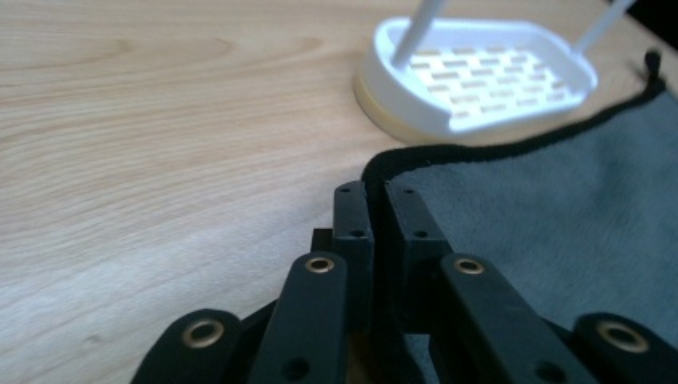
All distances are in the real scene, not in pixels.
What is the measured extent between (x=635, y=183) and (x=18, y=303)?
281mm

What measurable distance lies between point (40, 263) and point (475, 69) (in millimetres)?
214

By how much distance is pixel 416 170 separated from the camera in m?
0.149

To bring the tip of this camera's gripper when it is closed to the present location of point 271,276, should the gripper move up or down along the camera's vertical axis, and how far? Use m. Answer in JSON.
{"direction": "down", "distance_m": 0.024}

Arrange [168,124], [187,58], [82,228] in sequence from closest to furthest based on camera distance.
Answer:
[82,228]
[168,124]
[187,58]

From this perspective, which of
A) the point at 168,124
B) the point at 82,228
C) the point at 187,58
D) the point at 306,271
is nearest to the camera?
the point at 306,271

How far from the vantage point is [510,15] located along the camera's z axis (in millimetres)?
308

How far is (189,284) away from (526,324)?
0.285 feet

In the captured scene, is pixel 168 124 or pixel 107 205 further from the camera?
pixel 168 124

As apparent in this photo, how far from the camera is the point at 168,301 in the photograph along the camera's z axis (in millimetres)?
97

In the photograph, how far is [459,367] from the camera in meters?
0.064

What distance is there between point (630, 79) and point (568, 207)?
0.231 meters

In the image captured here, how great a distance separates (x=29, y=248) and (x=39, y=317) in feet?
0.065

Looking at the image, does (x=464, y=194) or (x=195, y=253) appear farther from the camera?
(x=464, y=194)

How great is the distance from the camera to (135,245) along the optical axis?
102 mm

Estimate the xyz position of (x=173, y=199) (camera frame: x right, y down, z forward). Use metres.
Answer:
(-0.055, 0.002, 0.114)

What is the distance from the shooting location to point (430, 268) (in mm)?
77

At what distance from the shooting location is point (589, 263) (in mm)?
151

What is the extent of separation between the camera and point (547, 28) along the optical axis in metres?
0.320

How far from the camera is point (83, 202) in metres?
0.104

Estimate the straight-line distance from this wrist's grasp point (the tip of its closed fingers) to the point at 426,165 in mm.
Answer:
53

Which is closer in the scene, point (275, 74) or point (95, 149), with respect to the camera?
point (95, 149)

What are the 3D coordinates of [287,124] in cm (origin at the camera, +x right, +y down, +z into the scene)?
(-2.2, -2.9, 14.8)

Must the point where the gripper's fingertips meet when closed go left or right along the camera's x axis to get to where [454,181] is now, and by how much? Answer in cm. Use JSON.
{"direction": "right", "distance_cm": 4.1}

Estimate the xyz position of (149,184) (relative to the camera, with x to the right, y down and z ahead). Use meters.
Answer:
(-0.063, -0.003, 0.114)

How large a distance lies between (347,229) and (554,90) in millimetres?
207

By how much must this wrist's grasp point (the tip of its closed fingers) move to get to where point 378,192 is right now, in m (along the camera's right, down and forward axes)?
(0.003, -0.002, 0.000)
